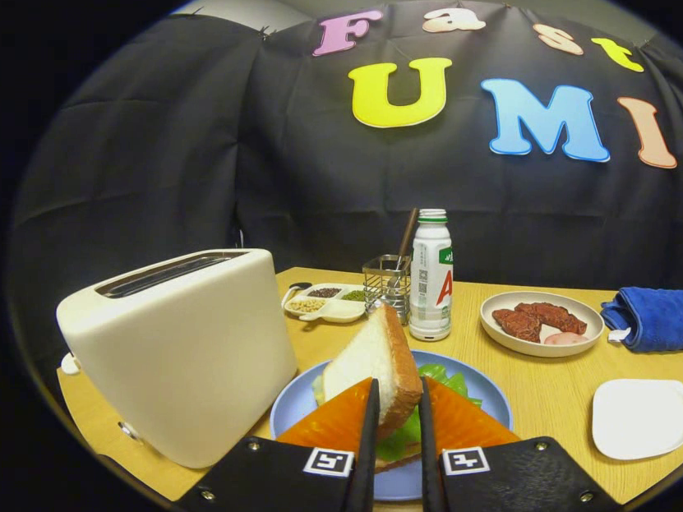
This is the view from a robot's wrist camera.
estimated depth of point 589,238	44.3 cm.
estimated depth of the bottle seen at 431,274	33.0 cm.
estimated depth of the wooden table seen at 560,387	18.2 cm.
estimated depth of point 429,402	9.7 cm.
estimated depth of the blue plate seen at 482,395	19.0 cm.
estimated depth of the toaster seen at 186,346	15.0 cm.
